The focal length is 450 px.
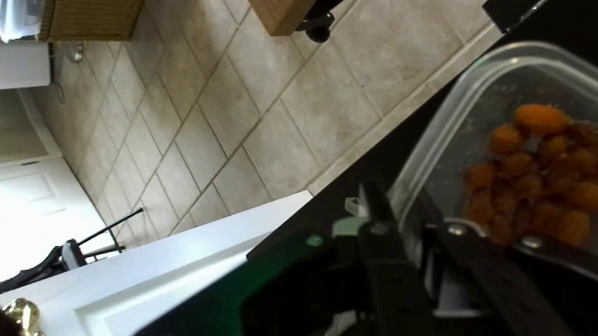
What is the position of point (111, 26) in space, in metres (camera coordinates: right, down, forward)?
(-0.940, -0.711, 2.297)

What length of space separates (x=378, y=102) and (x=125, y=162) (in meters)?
2.011

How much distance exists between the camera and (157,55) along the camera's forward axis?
2.266 metres

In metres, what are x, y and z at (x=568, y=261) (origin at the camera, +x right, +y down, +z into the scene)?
(0.066, 0.023, 0.111)

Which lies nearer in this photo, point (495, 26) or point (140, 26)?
point (495, 26)

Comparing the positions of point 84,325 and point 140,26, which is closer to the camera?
point 84,325

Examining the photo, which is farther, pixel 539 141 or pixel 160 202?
pixel 160 202

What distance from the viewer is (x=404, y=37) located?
1.229 metres

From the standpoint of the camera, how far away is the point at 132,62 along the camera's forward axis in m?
2.474

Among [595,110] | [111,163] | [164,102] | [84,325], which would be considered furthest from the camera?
[111,163]

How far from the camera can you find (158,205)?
2657 millimetres

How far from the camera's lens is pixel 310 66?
1.513m

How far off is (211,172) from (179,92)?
41.6cm

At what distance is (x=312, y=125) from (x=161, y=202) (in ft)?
4.543

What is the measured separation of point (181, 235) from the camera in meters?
1.308

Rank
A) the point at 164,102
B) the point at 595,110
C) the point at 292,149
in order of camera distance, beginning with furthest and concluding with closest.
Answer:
the point at 164,102 > the point at 292,149 > the point at 595,110

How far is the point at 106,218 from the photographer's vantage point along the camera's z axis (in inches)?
131.36

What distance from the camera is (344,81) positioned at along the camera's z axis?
1422 millimetres

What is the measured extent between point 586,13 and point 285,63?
4.559 feet

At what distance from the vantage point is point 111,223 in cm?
327.6

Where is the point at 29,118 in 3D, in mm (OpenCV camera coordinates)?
(-2279, -423, 3900)

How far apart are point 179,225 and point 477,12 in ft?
6.385

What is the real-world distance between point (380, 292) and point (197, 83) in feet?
6.764
